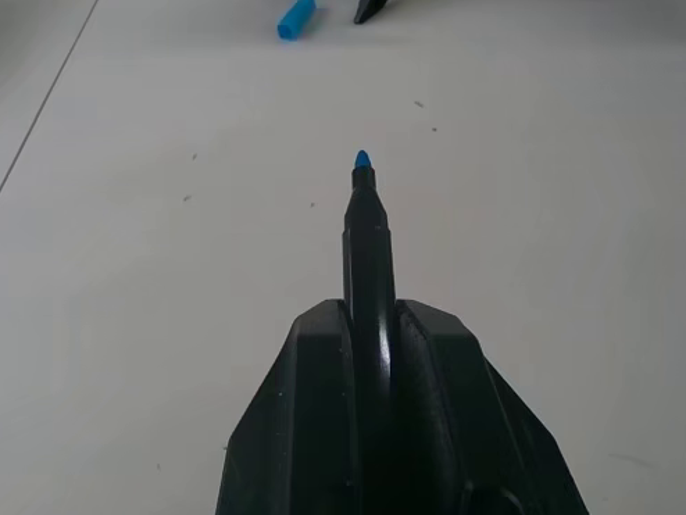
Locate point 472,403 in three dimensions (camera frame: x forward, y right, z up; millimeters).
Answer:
(65, 15, -17)

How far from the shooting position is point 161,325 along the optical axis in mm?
221

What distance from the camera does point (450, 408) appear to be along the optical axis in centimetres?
6.4

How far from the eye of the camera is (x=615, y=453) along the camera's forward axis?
17.7 centimetres

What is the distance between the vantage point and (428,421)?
67mm

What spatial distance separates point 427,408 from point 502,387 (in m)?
0.010

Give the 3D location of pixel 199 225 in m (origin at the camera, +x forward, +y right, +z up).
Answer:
(0.248, -0.066, 0.014)

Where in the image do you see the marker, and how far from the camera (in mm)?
(364,240), 98 mm

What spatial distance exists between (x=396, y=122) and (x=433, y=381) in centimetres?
21.9

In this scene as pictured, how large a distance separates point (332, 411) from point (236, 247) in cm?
18.3

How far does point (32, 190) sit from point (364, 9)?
0.675ft

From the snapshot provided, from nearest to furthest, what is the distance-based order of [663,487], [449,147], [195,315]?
[663,487]
[195,315]
[449,147]

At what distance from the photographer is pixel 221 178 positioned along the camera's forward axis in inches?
10.34

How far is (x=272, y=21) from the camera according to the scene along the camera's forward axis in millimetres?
329

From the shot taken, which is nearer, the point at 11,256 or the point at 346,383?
the point at 346,383

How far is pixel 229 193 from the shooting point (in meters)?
0.257

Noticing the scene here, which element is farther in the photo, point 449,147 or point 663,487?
point 449,147

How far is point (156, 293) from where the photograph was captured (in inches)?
9.06
